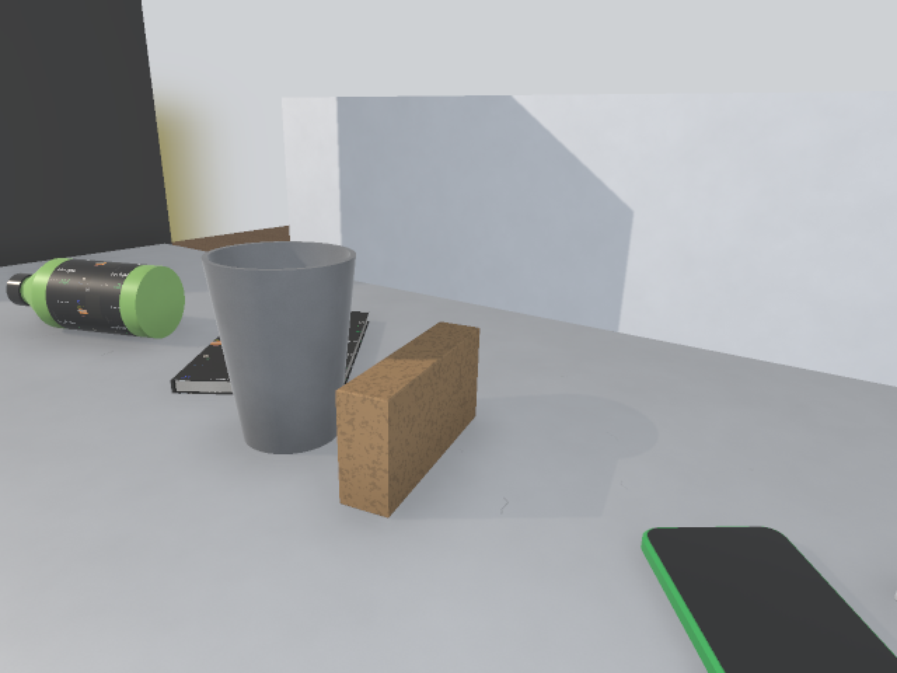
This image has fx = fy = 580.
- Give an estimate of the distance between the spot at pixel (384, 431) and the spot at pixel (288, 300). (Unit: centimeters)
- ~8.6 centimetres
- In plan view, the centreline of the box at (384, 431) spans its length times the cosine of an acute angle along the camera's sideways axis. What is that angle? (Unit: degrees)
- ~67 deg
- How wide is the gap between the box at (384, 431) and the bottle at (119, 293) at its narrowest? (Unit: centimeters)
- ~27.0 centimetres
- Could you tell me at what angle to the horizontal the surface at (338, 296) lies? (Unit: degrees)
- ~83 deg
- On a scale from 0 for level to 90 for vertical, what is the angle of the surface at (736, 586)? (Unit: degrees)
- ~0 deg
